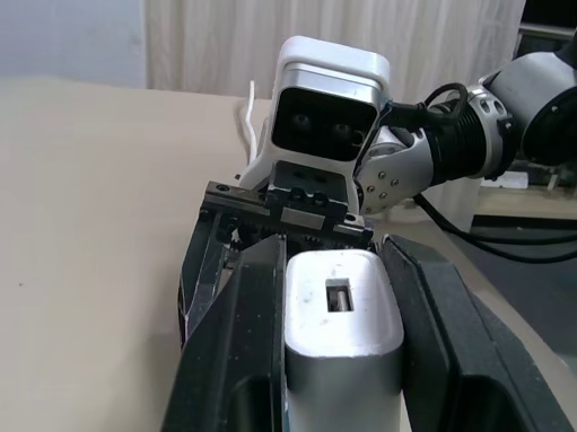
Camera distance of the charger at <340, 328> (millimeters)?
From the viewpoint of this photo, the charger at <340, 328> is 80 millimetres away.
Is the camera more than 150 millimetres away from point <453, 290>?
no
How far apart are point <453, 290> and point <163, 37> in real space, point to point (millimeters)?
A straight line from point <453, 290> to point <163, 37> would be 1272 millimetres long.
